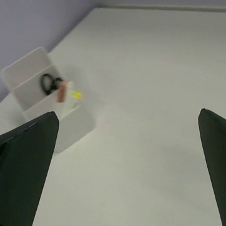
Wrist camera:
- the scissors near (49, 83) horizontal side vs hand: Left
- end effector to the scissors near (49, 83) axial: 23.3cm
